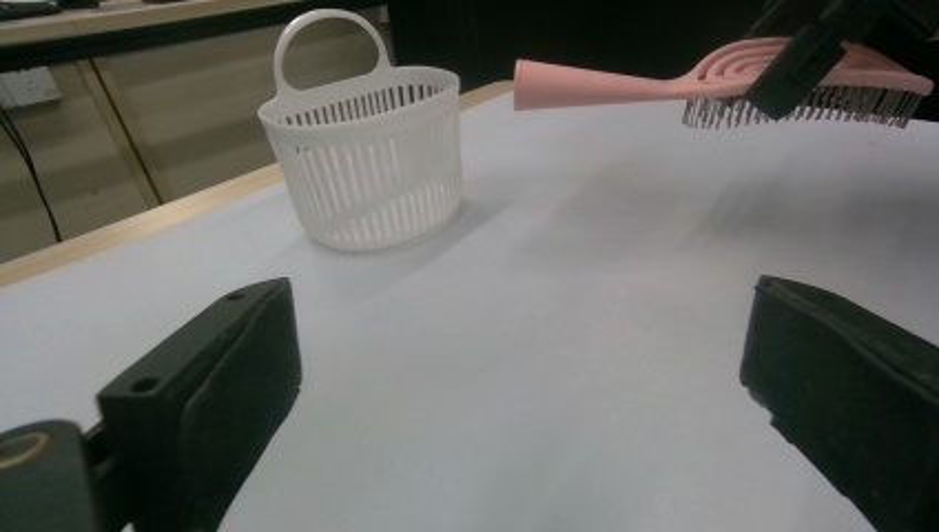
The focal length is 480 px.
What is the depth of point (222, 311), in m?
0.076
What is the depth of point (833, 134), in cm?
44.9
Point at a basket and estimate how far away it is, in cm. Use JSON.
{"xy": [364, 131], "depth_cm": 27.8}
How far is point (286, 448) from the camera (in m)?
0.209
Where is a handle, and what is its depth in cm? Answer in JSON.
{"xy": [291, 29], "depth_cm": 31.1}
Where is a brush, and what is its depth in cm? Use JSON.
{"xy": [869, 91], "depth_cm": 25.1}
